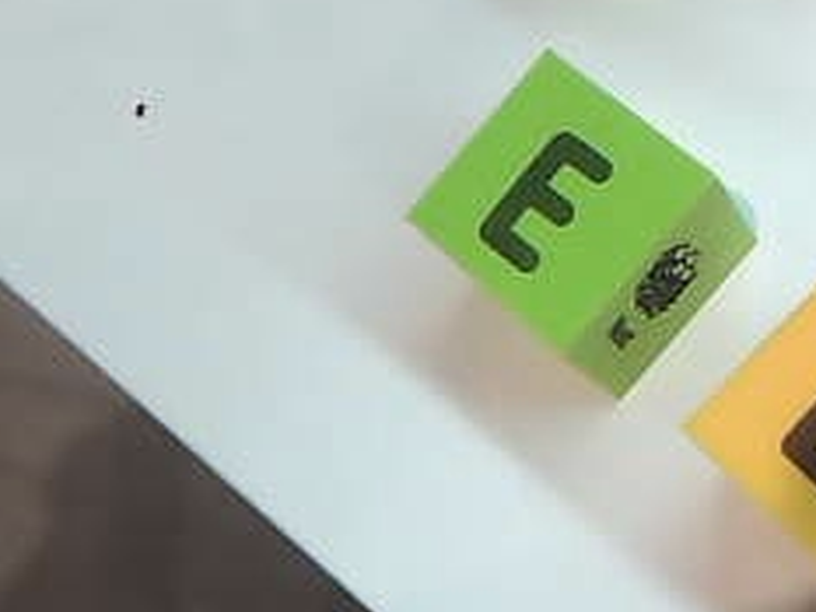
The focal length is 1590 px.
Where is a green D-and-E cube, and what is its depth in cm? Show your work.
Pixel: (572, 208)
Opposite edges: (481, 131), (695, 312)
Span in pixels = sqrt((695 - 481)**2 + (312 - 131)**2) = 280 px
Real span ~ 6.6 cm
Depth = focal length * real span / span in pixels = 1590 * 6.6 / 280 = 37.5 cm
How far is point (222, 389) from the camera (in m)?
0.418
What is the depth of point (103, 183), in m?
0.448
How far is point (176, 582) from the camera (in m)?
1.269
